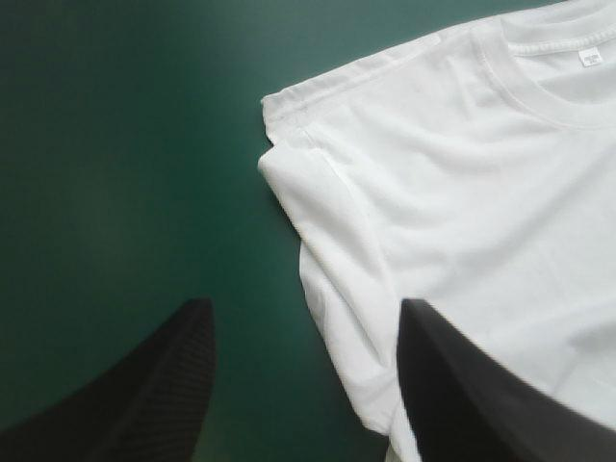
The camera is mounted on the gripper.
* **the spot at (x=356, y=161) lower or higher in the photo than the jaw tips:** higher
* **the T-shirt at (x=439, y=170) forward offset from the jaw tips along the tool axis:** 25.0 centimeters
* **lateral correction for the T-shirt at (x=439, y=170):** right
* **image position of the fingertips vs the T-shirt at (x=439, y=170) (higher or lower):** lower
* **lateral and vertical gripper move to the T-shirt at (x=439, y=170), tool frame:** 10.5 centimeters to the right; 3.1 centimeters down
